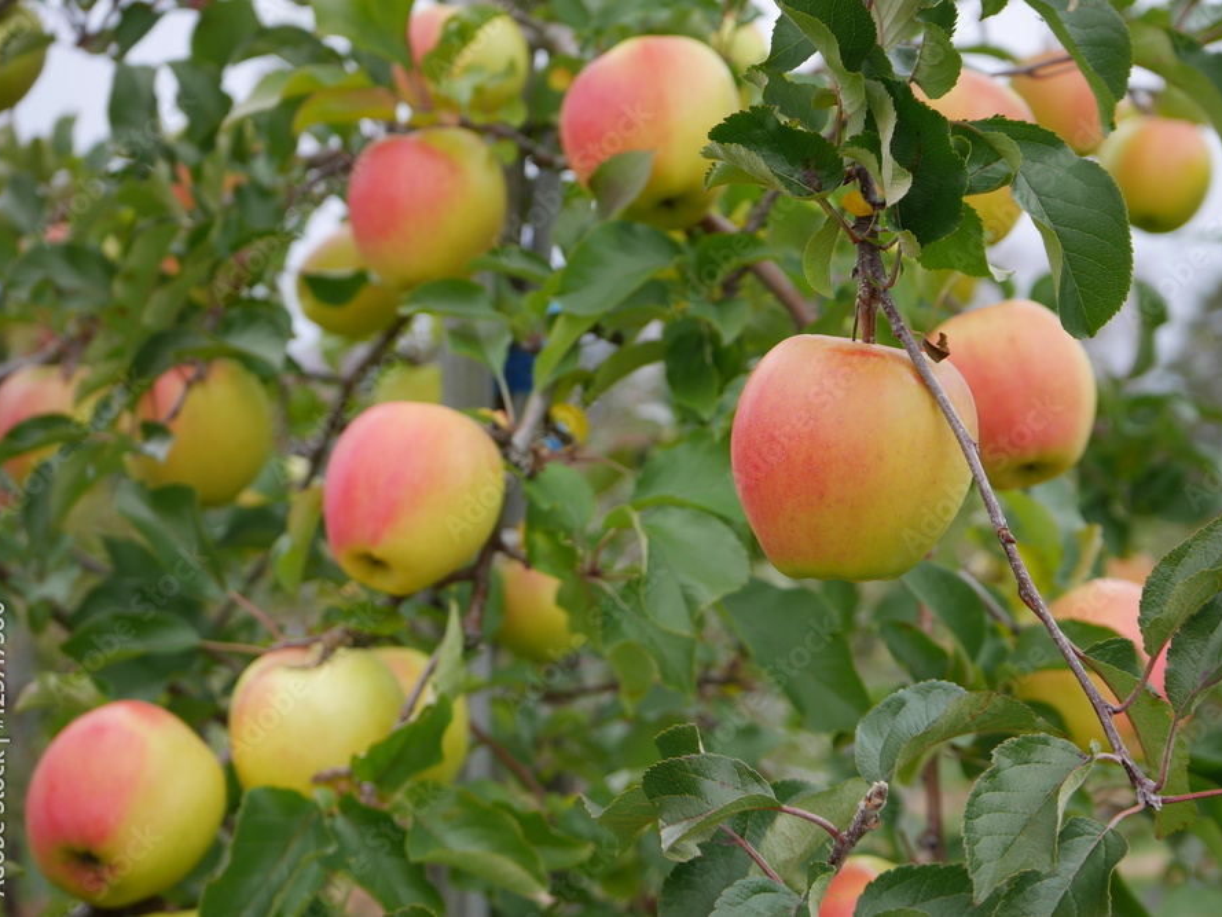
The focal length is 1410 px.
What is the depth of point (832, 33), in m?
0.394
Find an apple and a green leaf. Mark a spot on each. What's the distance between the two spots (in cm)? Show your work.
Apple: at (847, 458), depth ≈ 43.8 cm
Green leaf: at (932, 725), depth ≈ 41.0 cm
Difference in the image plane ≈ 8.1 cm
Depth difference = 43.8 − 41.0 = 2.8 cm
Straight-line distance = √(difference in the image plane² + depth difference²) = √(8.1² + 2.8²) = 8.6 cm
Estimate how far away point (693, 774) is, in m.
0.425
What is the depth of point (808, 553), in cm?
45.6
